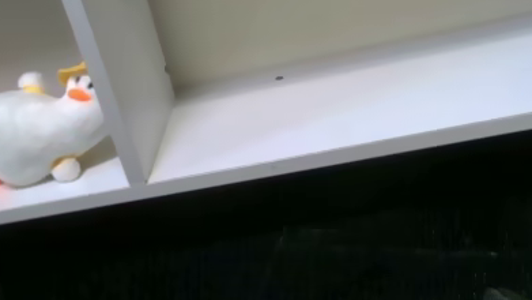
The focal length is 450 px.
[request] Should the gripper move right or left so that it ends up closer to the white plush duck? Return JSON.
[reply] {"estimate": "left"}
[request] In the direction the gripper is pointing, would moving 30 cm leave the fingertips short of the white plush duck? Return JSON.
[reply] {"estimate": false}
